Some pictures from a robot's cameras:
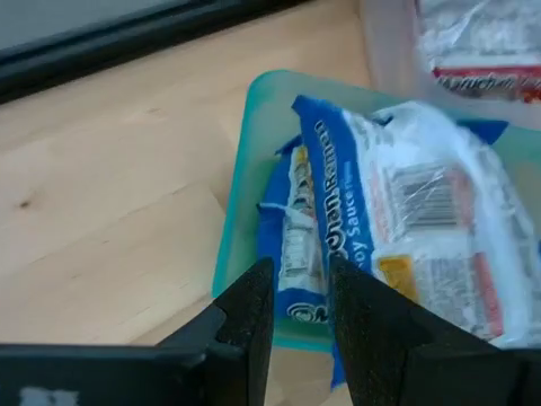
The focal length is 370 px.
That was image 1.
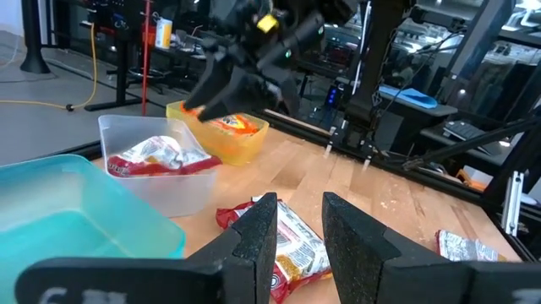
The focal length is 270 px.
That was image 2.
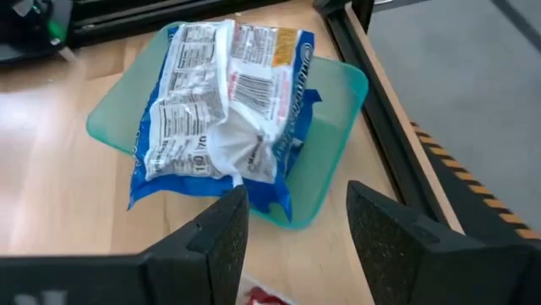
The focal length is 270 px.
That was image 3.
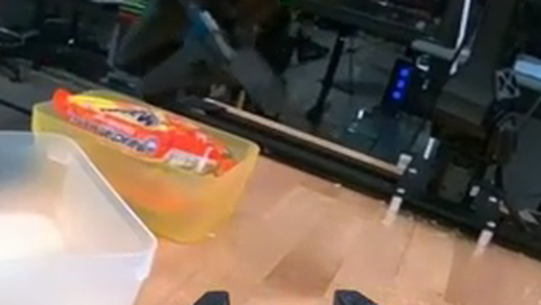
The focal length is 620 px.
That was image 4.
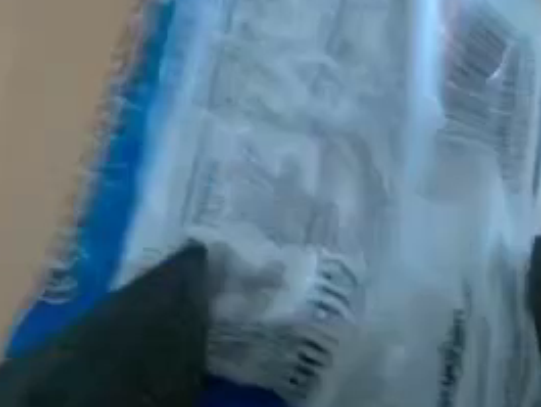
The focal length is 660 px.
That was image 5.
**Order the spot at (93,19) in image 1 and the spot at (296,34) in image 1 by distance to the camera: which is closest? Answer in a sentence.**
Between the spot at (93,19) in image 1 and the spot at (296,34) in image 1, the one closer to the camera is the spot at (93,19) in image 1.

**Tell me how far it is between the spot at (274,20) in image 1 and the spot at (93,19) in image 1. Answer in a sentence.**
distance from the spot at (274,20) in image 1 to the spot at (93,19) in image 1 is roughly 0.129 m

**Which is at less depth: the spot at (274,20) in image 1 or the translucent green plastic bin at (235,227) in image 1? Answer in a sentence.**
Of the two, the spot at (274,20) in image 1 and the translucent green plastic bin at (235,227) in image 1, the one nearest the camera is the translucent green plastic bin at (235,227) in image 1.

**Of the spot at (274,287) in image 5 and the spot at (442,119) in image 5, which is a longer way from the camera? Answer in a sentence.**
Depth comparison of the spot at (274,287) in image 5 and the spot at (442,119) in image 5: the farther is the spot at (442,119) in image 5.

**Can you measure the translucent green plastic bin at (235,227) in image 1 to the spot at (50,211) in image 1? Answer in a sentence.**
The 3D distance between the translucent green plastic bin at (235,227) in image 1 and the spot at (50,211) in image 1 comes to 0.101 m.

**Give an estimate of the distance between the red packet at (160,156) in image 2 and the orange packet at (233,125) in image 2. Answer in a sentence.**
A straight line from the red packet at (160,156) in image 2 to the orange packet at (233,125) in image 2 would be 0.186 m long.

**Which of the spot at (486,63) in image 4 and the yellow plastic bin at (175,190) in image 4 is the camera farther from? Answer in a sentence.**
Of the two, the spot at (486,63) in image 4 and the yellow plastic bin at (175,190) in image 4, the farther is the spot at (486,63) in image 4.

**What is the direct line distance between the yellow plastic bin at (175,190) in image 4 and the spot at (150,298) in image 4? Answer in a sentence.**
The direct distance between the yellow plastic bin at (175,190) in image 4 and the spot at (150,298) in image 4 works out to 0.104 m.

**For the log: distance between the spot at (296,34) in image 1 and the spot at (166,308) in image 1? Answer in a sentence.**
The estimated distance from the spot at (166,308) in image 1 to the spot at (296,34) in image 1 is 0.220 m.

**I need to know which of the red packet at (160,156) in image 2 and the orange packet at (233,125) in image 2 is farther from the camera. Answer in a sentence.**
Comparing the red packet at (160,156) in image 2 with the orange packet at (233,125) in image 2, the object at greater depth is the orange packet.

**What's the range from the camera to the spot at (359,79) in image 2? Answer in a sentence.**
The spot at (359,79) in image 2 lies at roughly 0.661 m from the camera.

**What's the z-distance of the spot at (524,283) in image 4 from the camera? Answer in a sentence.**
From where the picture was taken, the spot at (524,283) in image 4 is about 0.659 m away.

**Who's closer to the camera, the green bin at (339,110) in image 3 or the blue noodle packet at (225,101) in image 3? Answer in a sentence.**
When the green bin at (339,110) in image 3 and the blue noodle packet at (225,101) in image 3 are compared by distance to the camera, the closer is the blue noodle packet.

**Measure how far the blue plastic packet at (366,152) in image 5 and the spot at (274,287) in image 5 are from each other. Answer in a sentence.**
Going straight from the blue plastic packet at (366,152) in image 5 to the spot at (274,287) in image 5 covers 0.035 m.

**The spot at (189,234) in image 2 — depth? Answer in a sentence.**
The camera depth at the spot at (189,234) in image 2 is 0.336 m.

